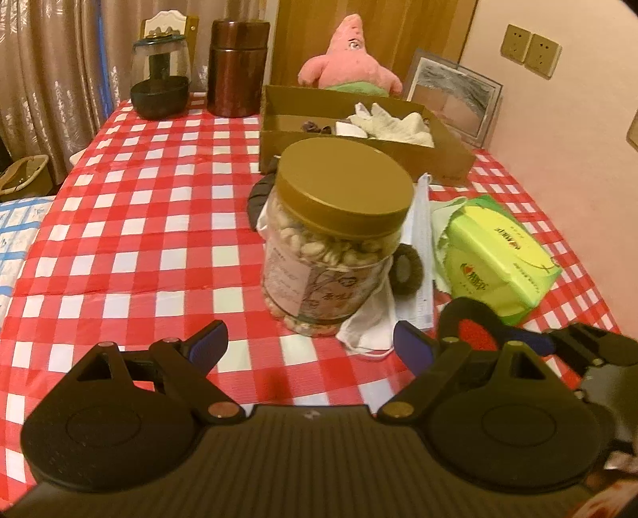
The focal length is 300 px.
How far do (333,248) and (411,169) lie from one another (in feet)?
0.984

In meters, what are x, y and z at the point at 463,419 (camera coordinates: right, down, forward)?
(0.034, 0.037, 0.052)

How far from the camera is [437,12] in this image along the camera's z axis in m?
0.510

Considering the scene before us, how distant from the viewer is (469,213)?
0.863ft

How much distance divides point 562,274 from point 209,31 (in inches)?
61.38

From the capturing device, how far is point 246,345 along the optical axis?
0.767 feet

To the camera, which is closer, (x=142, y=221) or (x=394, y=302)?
(x=394, y=302)

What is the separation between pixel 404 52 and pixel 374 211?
2.222 feet

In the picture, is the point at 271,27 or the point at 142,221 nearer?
the point at 142,221

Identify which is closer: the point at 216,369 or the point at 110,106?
the point at 216,369

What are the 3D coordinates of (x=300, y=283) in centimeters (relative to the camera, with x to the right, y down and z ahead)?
(-0.8, 2.1, 20.5)

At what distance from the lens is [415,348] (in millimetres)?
112

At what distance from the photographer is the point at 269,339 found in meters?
0.240

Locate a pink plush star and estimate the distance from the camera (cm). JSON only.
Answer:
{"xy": [351, 60], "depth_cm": 48.7}

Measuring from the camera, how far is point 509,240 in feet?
0.791

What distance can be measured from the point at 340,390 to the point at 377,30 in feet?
2.383

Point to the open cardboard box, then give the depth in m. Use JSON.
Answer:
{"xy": [412, 154], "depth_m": 0.394}

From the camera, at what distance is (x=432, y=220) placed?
0.901ft

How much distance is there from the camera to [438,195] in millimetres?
423
